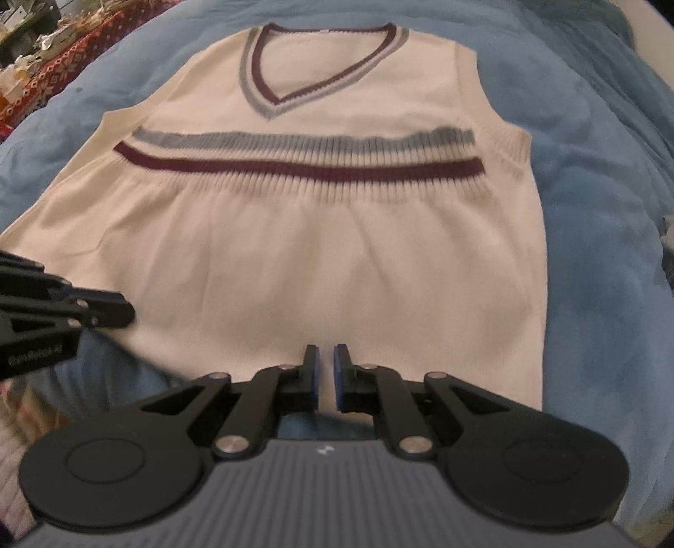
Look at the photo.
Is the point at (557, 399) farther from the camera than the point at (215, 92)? no
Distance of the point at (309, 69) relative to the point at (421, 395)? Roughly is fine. about 34 cm
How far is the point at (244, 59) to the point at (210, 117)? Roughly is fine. about 14 cm
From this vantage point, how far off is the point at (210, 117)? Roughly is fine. about 27 cm
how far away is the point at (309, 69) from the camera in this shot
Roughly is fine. about 29 cm
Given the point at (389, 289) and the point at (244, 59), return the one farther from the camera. the point at (244, 59)
